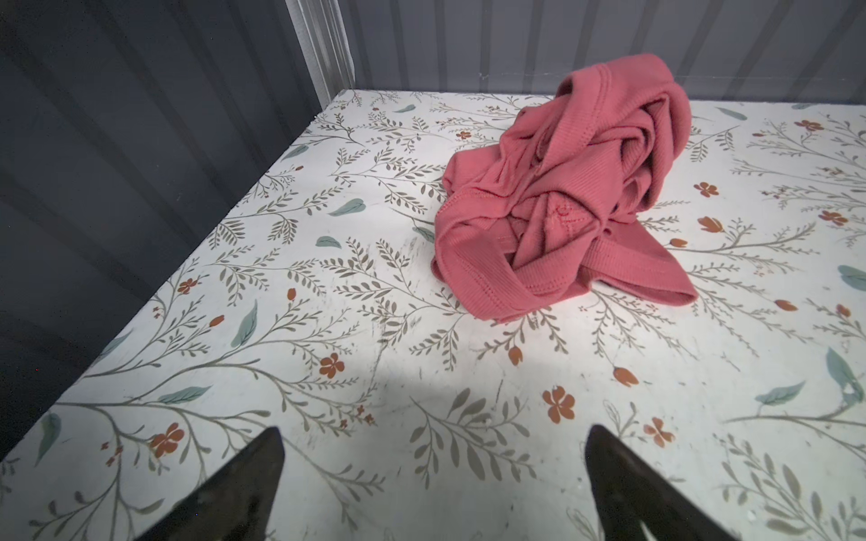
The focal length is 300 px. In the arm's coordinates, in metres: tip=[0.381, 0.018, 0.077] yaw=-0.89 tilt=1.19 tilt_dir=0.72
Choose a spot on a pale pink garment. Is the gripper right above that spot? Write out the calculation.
Pale pink garment: at (539, 230)
Where the gripper would land: (442, 482)
Error right in the image ≈ 0.065 m
Error up in the image ≈ 0.117 m
Image right, in the arm's axes = (cos(yaw), sin(yaw)) = (cos(-0.89), sin(-0.89)) = (0.629, -0.777)
Image up, in the arm's axes = (-sin(yaw), cos(yaw)) = (0.777, 0.629)
Move = error right × image right + error up × image up = 0.065 × (0.629, -0.777) + 0.117 × (0.777, 0.629) = (0.132, 0.023) m
Goal = tip + move = (0.381, 0.018) + (0.132, 0.023) = (0.513, 0.041) m
Distance to move = √(0.132² + 0.023²) = 0.134 m
Lined up (within 0.02 m)? 0.134 ≥ 0.02, so no
